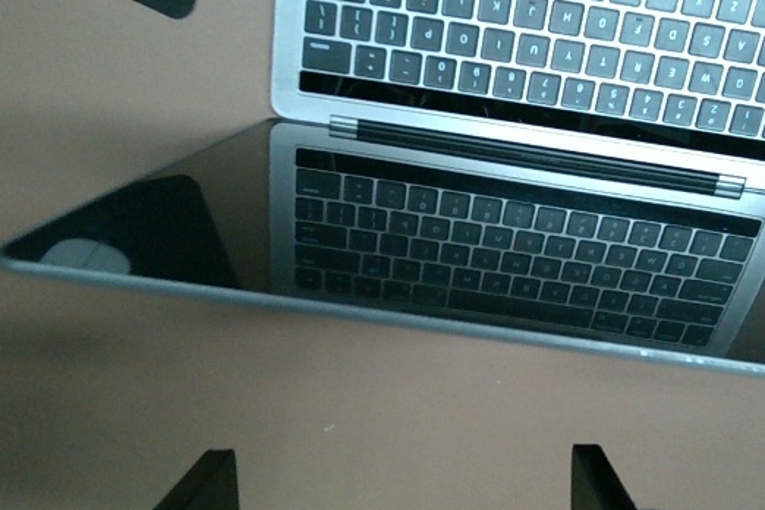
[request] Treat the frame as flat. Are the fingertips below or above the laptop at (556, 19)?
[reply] below
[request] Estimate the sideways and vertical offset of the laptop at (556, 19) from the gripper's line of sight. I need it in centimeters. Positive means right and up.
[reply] 7, 17
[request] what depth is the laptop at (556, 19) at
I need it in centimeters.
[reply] 29
